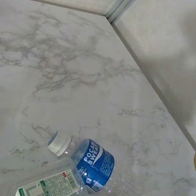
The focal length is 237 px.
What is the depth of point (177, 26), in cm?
65.9
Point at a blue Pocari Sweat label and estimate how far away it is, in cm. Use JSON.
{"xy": [90, 164], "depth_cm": 30.7}
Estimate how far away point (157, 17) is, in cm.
70.2
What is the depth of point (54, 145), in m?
0.320
